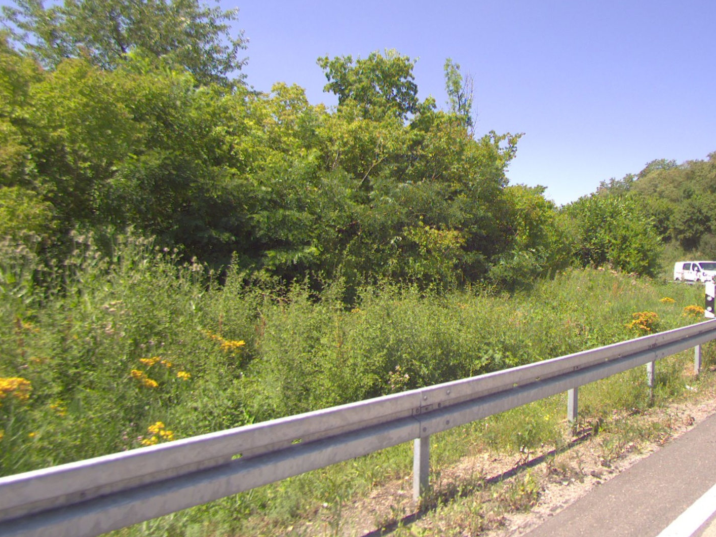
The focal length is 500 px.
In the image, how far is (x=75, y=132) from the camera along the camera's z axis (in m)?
8.35

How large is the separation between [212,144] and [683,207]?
8286 centimetres

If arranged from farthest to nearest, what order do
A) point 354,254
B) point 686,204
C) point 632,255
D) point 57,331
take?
point 686,204, point 632,255, point 354,254, point 57,331

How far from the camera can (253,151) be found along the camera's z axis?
1256cm

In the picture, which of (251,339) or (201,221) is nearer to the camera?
(251,339)

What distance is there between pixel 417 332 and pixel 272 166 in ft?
19.6

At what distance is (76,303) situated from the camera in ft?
17.7

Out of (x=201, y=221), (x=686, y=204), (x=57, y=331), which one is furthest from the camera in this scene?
(x=686, y=204)

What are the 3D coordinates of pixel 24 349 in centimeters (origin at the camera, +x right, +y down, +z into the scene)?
(-278, 65, 447)

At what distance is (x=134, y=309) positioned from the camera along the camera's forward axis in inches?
208

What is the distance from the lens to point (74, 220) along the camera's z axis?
30.4 ft

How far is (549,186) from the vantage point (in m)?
24.3

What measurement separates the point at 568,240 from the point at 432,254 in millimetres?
13113

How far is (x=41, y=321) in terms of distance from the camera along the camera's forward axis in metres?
4.60

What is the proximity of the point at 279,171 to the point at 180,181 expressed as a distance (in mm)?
2043

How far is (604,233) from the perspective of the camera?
2649cm

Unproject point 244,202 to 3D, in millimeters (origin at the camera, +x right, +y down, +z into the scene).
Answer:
(-2454, -1383, 11229)

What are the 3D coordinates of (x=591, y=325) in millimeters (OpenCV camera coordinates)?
(4667, 1097, 9687)

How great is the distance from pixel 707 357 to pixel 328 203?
7541 millimetres

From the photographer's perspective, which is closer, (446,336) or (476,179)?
(446,336)

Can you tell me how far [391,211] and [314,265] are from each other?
2538mm

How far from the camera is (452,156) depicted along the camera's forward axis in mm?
14785

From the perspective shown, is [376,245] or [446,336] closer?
[446,336]
